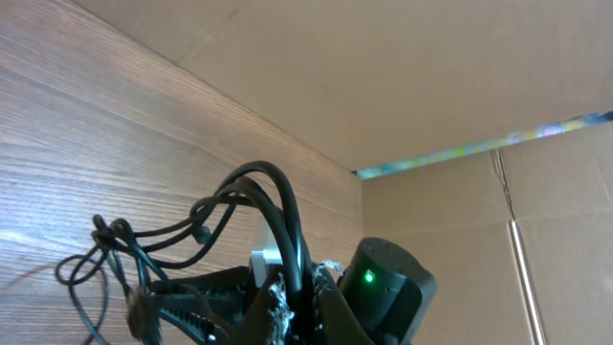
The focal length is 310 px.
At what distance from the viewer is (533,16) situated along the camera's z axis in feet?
1.701

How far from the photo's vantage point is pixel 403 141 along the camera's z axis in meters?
0.906

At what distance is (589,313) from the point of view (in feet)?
2.179

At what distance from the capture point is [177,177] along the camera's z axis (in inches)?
23.03

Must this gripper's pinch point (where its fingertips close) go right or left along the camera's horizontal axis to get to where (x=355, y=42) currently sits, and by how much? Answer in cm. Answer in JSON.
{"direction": "right", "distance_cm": 9.1}

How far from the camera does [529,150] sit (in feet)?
2.760

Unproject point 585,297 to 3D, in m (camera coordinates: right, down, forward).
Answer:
(0.609, 0.273, 0.675)

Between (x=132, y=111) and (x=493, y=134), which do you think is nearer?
(x=132, y=111)

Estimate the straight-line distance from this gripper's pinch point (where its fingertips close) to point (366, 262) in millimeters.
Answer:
169

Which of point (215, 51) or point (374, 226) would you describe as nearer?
point (215, 51)

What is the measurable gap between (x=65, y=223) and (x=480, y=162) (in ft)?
3.221

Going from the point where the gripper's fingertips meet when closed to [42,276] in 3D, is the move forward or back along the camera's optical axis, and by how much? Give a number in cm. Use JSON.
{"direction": "forward", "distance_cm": 30.8}

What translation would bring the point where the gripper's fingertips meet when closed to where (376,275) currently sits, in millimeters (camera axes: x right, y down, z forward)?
(55, 47, 149)

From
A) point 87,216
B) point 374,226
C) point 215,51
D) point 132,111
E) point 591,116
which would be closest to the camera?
point 87,216

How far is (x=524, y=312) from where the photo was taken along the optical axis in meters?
0.731

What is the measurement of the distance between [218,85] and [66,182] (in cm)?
36.3

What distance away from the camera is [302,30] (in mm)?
561

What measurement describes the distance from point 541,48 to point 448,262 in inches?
22.53

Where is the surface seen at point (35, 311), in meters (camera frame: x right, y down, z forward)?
(-0.345, 0.176, 0.391)

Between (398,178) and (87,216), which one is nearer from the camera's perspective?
(87,216)

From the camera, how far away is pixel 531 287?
740 mm

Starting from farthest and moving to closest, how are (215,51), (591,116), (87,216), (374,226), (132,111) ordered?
(374,226) → (591,116) → (215,51) → (132,111) → (87,216)

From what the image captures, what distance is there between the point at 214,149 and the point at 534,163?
0.822 metres

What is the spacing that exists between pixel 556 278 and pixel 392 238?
0.423 m

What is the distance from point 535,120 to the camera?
795mm

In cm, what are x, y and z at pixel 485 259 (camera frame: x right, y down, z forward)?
(47.1, 22.9, 82.0)

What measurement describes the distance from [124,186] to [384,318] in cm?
45.6
